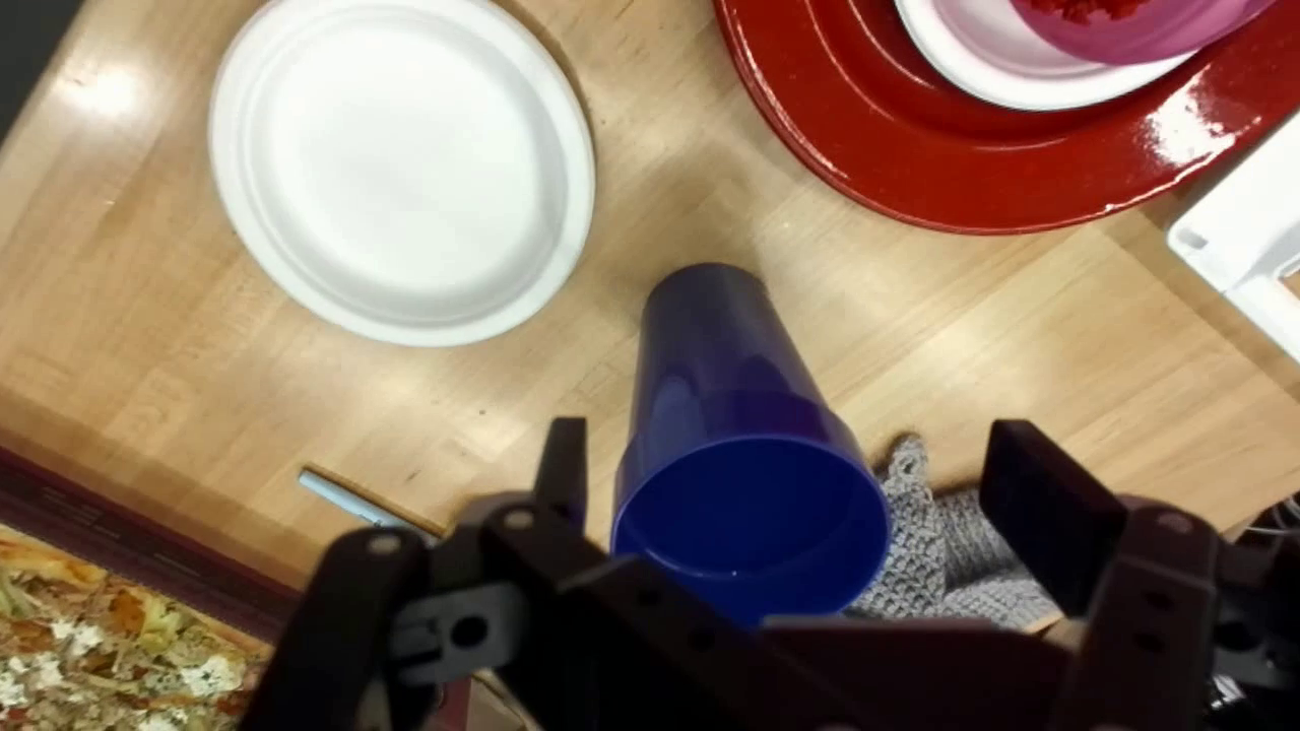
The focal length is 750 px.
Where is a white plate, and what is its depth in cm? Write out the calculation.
Pixel: (403, 160)
Edges: (214, 173), (593, 173)
Span in the image = 593 - 214 = 379 px
True span: about 15.2 cm
Depth = focal length * true span / span in the image = 750 * 15.2 / 379 = 30.1 cm
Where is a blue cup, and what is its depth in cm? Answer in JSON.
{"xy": [752, 506], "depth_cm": 25.9}
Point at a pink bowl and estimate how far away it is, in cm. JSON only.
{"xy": [1184, 31], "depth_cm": 26.9}
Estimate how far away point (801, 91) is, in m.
0.288
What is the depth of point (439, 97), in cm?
29.8
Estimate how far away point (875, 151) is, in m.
0.302
